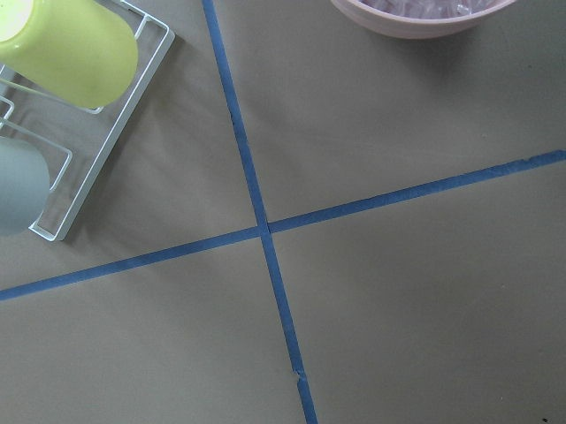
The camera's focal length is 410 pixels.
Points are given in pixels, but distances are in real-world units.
Operator: Next, the distance between the spot at pixel [399, 261] and the spot at pixel [299, 273].
Robot: 3.5 inches.
Operator: Looking at this photo, what's the depth of the spot at pixel [433, 210]?
Robot: 14.1 inches.
Operator: How far does the spot at pixel [299, 273] lie from the point of view of this shot?
Robot: 14.5 inches.
Operator: What's the distance from my viewpoint to the spot at pixel [451, 105]?
Robot: 14.0 inches.
